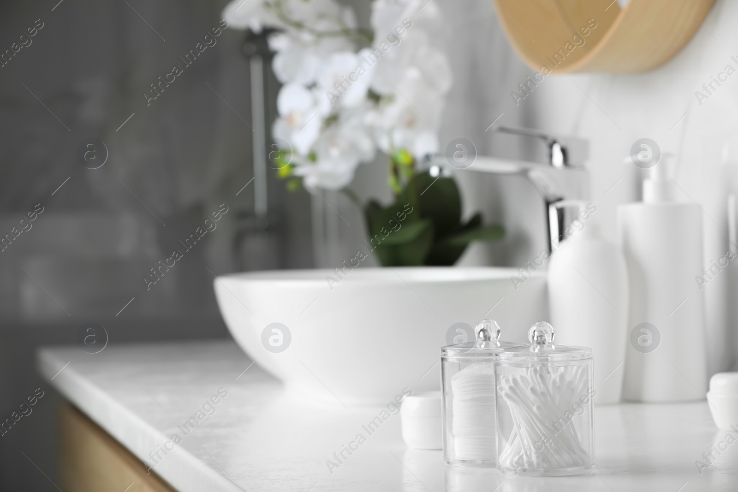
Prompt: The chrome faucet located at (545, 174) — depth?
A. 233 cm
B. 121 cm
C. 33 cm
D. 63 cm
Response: B.

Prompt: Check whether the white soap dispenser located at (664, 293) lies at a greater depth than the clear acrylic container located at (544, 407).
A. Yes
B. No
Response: A.

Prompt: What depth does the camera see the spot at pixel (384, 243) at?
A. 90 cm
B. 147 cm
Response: B.

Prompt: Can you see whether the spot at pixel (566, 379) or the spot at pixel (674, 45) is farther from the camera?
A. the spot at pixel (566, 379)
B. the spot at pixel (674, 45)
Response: B.

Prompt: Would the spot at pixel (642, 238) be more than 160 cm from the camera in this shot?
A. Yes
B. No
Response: B.

